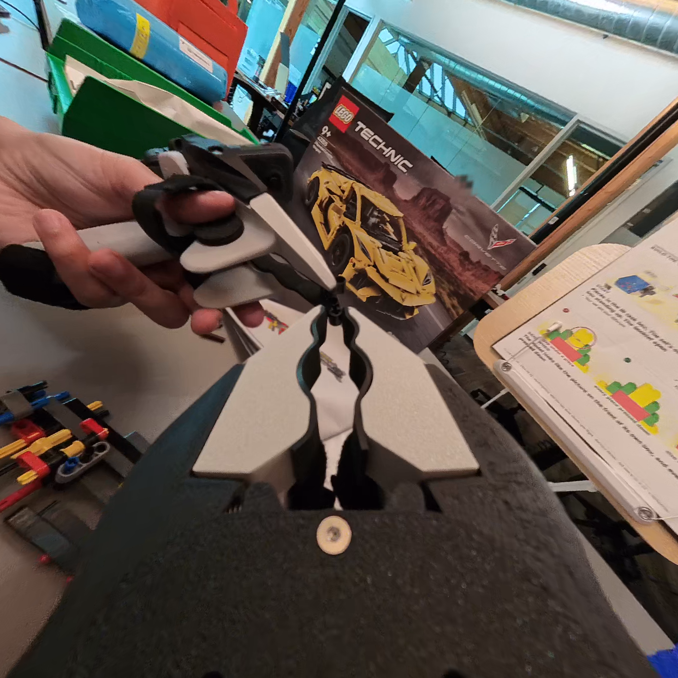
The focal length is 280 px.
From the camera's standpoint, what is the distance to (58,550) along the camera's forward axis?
0.448ft

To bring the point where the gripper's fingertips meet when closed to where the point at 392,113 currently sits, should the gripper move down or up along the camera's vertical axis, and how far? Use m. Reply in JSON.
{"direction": "up", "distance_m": 0.989}

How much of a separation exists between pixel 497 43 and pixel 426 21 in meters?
1.284

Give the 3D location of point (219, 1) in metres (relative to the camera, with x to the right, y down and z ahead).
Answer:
(-0.398, -1.125, 0.949)

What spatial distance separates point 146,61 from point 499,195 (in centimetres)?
387.7

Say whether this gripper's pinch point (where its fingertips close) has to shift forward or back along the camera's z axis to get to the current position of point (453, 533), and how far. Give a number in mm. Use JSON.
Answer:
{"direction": "back", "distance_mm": 103}

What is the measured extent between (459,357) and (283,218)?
3.195 m

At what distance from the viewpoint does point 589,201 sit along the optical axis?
1.972m

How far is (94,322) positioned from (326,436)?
221 millimetres

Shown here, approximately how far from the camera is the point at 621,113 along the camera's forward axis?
9.164ft

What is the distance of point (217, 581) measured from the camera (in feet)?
0.145

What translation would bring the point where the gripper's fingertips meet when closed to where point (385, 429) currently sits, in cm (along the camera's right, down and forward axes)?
(1.3, 3.8, -7.9)

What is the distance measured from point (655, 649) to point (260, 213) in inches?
27.75

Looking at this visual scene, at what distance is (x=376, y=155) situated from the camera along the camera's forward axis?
0.440 meters

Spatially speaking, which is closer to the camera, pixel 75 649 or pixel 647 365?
pixel 75 649

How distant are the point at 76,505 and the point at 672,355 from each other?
562mm

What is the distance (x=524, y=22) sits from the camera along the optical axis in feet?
10.848

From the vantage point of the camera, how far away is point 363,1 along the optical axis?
464.6 cm

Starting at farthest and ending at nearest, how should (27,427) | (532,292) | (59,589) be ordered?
1. (532,292)
2. (27,427)
3. (59,589)

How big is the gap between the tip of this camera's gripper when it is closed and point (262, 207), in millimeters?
67

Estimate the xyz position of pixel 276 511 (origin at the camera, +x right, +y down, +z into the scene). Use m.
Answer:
(-0.012, 0.033, 0.055)

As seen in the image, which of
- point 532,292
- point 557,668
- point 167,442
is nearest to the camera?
point 557,668

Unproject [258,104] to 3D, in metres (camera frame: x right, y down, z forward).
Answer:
(-0.385, -1.118, 1.357)

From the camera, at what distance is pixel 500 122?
3.675 metres

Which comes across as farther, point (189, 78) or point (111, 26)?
point (189, 78)

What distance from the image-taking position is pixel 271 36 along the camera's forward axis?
4539 mm

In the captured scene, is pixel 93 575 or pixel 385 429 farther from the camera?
pixel 385 429
